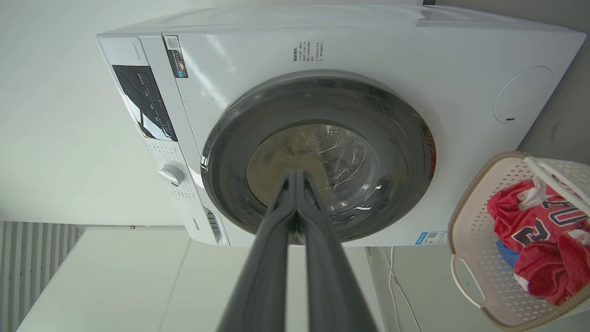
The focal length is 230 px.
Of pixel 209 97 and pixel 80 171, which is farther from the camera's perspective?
pixel 80 171

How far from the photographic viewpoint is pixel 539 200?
412 millimetres

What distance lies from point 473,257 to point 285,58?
60.2 cm

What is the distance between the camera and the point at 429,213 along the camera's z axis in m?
0.62

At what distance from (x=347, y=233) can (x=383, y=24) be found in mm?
490

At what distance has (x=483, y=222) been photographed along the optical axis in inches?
20.64

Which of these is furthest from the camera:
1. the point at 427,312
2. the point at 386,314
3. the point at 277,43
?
the point at 386,314

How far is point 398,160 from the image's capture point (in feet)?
1.50

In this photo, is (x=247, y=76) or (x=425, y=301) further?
(x=425, y=301)

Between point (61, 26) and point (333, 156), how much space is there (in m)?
1.20

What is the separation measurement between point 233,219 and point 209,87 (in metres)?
0.33

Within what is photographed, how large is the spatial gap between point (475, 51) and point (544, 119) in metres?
0.26

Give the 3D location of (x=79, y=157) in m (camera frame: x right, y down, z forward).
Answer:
(-1.172, -0.037, 1.222)

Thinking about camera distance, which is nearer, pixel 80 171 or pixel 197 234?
pixel 197 234

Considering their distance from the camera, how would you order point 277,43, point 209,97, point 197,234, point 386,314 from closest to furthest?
1. point 277,43
2. point 209,97
3. point 197,234
4. point 386,314

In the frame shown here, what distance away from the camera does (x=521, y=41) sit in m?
0.35

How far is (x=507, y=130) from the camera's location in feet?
1.50

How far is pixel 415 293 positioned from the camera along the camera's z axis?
1016mm

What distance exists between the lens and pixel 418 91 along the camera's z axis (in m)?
0.40

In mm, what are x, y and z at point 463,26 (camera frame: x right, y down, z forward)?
(265, -214, 343)

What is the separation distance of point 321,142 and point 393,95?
19.5 cm

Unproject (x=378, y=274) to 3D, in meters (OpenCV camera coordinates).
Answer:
(0.531, 0.687, 1.406)

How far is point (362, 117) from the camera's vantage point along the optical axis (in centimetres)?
39.8
